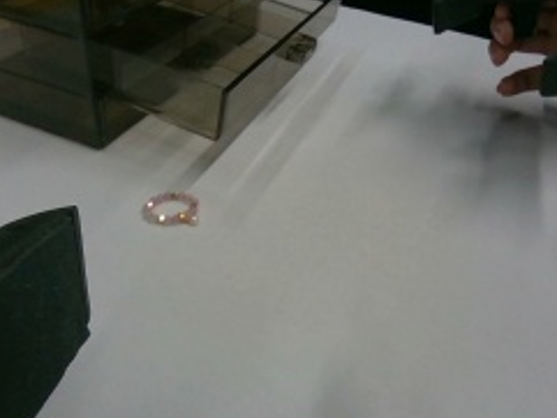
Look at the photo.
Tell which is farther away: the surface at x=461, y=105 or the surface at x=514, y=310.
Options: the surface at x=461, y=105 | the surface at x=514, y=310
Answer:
the surface at x=461, y=105
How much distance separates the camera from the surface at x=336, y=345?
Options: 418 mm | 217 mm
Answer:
217 mm
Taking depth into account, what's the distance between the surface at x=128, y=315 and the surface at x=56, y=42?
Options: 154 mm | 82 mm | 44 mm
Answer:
154 mm
